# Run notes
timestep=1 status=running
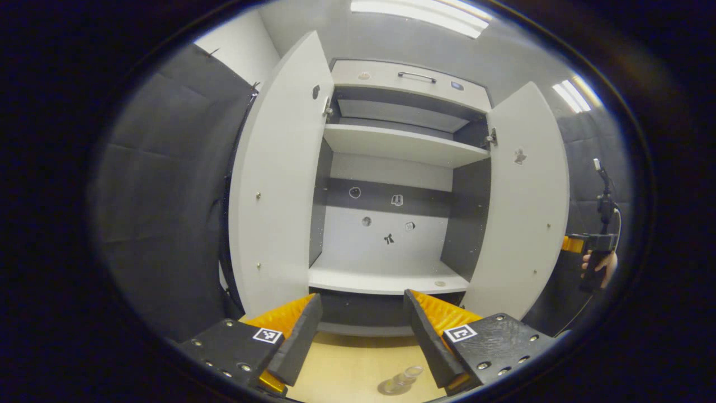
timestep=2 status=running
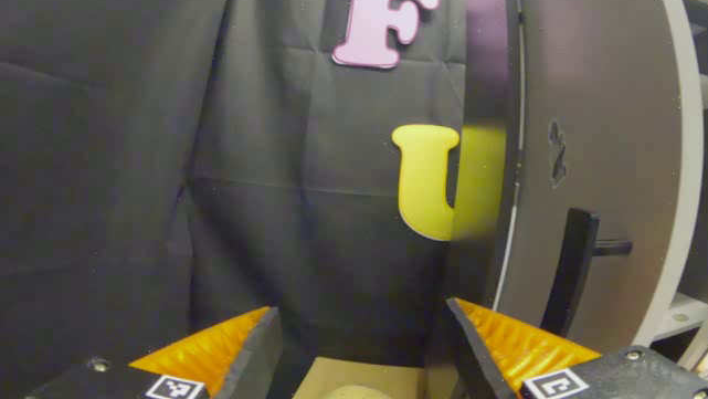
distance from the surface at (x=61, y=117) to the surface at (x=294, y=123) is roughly 58.9 cm
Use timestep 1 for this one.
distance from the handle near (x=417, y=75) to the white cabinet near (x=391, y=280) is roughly 72.6 cm
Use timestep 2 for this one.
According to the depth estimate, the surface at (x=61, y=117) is 46.4 cm from the camera.
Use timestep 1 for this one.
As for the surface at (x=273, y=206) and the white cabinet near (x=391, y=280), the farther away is the white cabinet near (x=391, y=280).
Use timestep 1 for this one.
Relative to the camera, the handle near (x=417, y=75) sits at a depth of 39.9 cm.
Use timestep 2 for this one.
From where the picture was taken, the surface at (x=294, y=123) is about 91.0 cm away.
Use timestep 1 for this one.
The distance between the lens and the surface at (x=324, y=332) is 43.0 cm.
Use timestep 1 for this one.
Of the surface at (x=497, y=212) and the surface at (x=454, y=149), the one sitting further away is the surface at (x=454, y=149).
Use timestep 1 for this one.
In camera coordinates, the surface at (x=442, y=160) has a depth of 60.3 cm.
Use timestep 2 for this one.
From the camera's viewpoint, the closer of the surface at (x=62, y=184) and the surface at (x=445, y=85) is the surface at (x=62, y=184).
